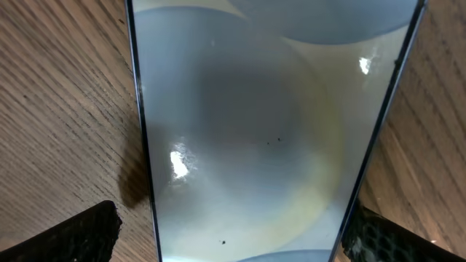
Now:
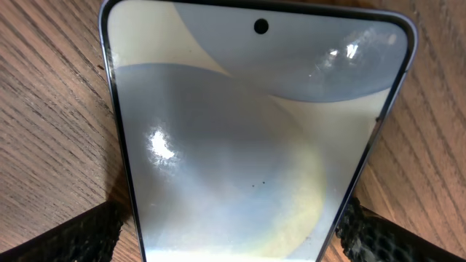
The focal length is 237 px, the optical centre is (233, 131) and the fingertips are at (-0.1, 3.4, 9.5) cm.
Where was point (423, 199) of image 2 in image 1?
[453, 169]
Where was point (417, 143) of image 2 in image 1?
[442, 101]
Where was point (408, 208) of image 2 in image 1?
[436, 180]
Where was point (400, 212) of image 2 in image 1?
[428, 185]
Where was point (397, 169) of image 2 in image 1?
[421, 133]
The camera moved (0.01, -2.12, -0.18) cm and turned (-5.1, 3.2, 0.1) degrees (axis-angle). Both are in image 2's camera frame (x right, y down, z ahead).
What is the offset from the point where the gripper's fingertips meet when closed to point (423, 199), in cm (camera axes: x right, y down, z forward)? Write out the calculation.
In image 1: (453, 169)
Lens distortion: small
Corrected for the turn = (453, 169) rotated by (5.1, -3.2, -0.1) degrees = (428, 146)
Shift in y = 146 - 199 = -53 px
Pixels from centre = 146 - 131 = 15 px
Depth = (focal length × move down - pixels from centre × move ahead) / shift = (237 × (-2.12) - 15 × (-0.18)) / (-53) = (-502.44 - (-2.7)) / (-53) = -499.74 / (-53) = 9.4 cm
Right of the camera = (x - centre x) × depth / focal length = (423 - 233) × 9.4 / 237 = 7.5 cm
Down from the camera = (y - centre y) × depth / focal length = (199 - 131) × 9.4 / 237 = 2.7 cm
Offset = (right, down, depth) - fingertips = (7.5, 2.7, 9.4) - (-0.1, 3.4, 9.5) = (7.6, -0.7, -0.1) cm
Would closing now pinch that exact spot? no
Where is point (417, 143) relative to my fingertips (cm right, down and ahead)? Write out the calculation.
In image 1: (442, 101)
Lens distortion: small
Corrected for the turn = (442, 101) rotated by (5.1, -3.2, -0.1) degrees = (422, 81)
Shift in y = 81 - 143 = -62 px
Pixels from centre = 81 - 131 = -50 px
Depth = (focal length × move down - pixels from centre × move ahead) / shift = (237 × (-2.12) - (-50) × (-0.18)) / (-62) = (-502.44 - 9) / (-62) = -511.44 / (-62) = 8.2 cm
Right of the camera = (x - centre x) × depth / focal length = (417 - 233) × 8.2 / 237 = 6.4 cm
Down from the camera = (y - centre y) × depth / focal length = (143 - 131) × 8.2 / 237 = 0.4 cm
Offset = (right, down, depth) - fingertips = (6.4, 0.4, 8.2) - (-0.1, 3.4, 9.5) = (6.5, -3.0, -1.3) cm
Would closing now pinch that exact spot? no
